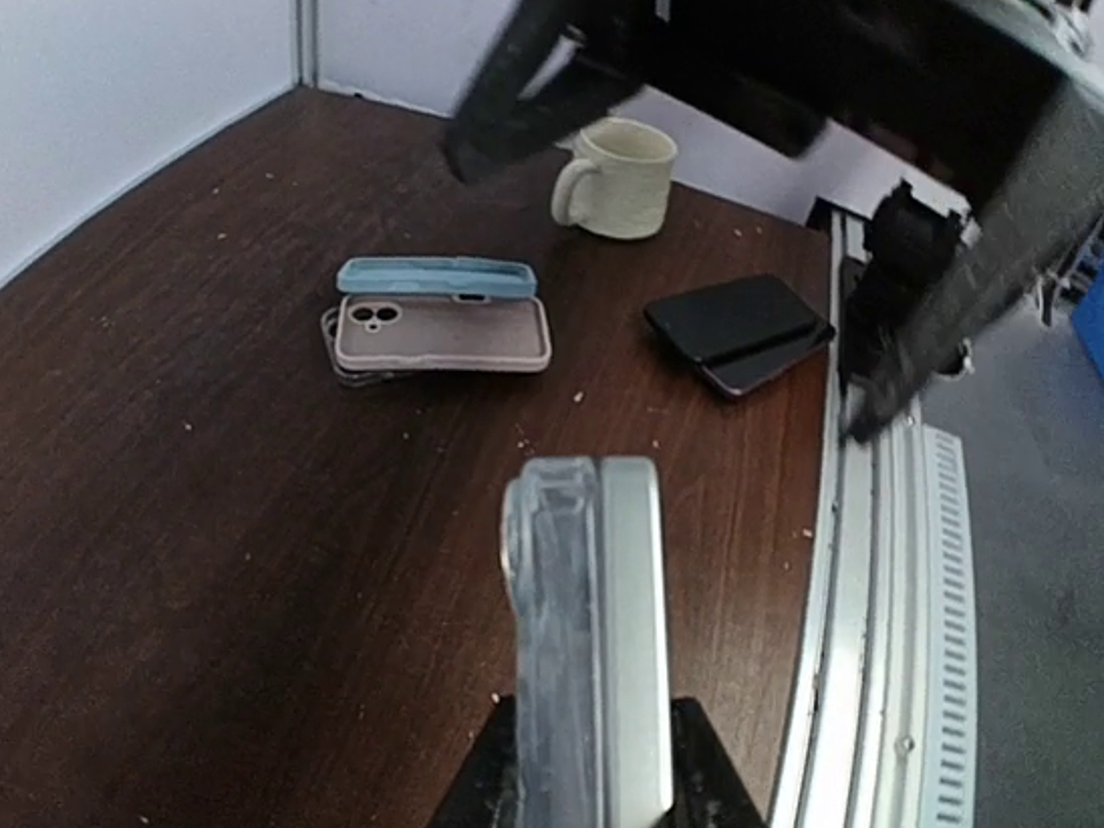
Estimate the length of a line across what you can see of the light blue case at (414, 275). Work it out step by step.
Physical size ≈ 15.0 cm
Endpoints: (339, 273), (534, 280)
Apparent size = sqrt((534 - 339)^2 + (280 - 273)^2) = 195 px
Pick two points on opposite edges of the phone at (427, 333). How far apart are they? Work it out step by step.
Physical size ≈ 15.3 cm
Endpoints: (337, 333), (548, 333)
Apparent size = 548 - 337 = 211 px
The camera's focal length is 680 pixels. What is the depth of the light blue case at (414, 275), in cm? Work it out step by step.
Depth = focal length * physical size / apparent size = 680 * 15.0 / 195 = 52.3 cm
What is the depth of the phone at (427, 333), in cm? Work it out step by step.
Depth = focal length * physical size / apparent size = 680 * 15.3 / 211 = 49.3 cm
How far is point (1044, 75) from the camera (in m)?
0.104
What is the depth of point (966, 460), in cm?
50.2
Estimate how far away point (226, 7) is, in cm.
63.5
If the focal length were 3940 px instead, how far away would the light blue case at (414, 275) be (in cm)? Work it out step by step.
Depth = focal length * physical size / apparent size = 3940 * 15.0 / 195 = 303.1 cm
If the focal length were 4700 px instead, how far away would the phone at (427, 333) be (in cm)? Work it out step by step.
Depth = focal length * physical size / apparent size = 4700 * 15.3 / 211 = 340.8 cm
